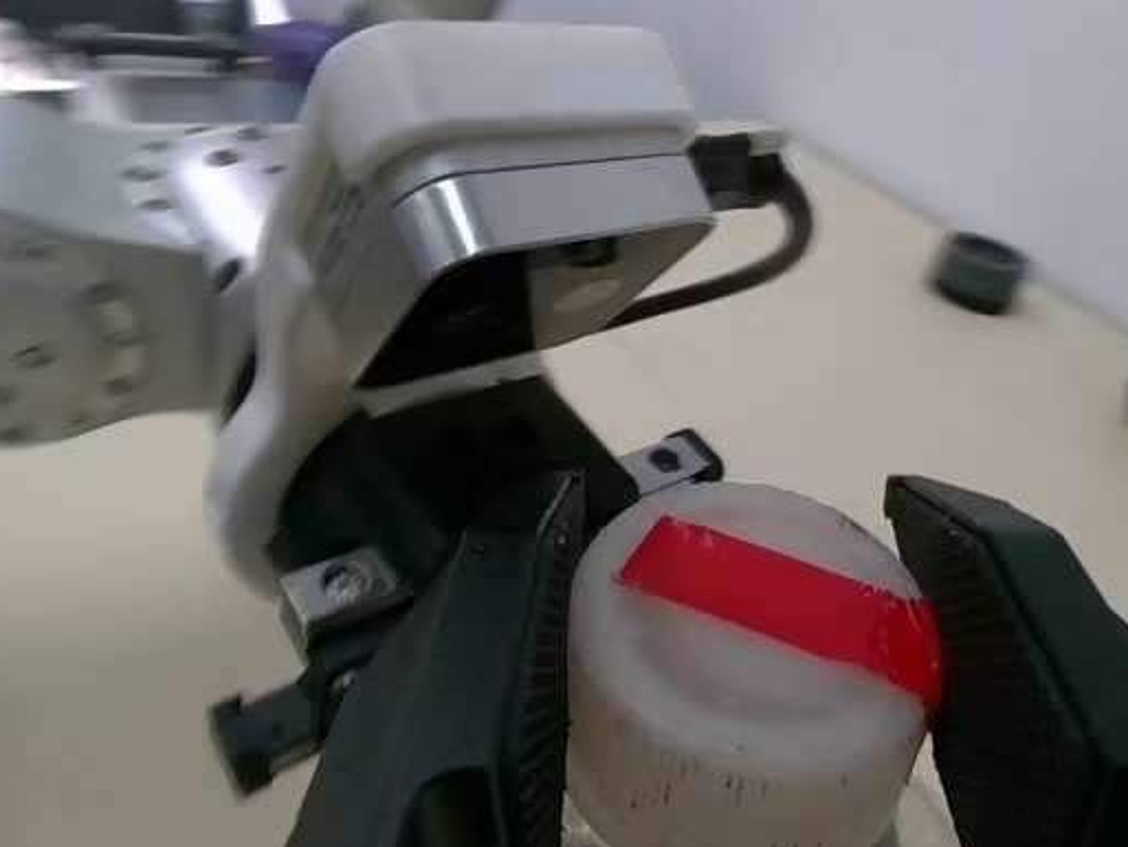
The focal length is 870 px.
Q1. What's the span of the red strip along its longest direction?
A1. Around 3.1 cm long.

Q2. please estimate depth for the red strip
A2. Maybe 8.2 cm.

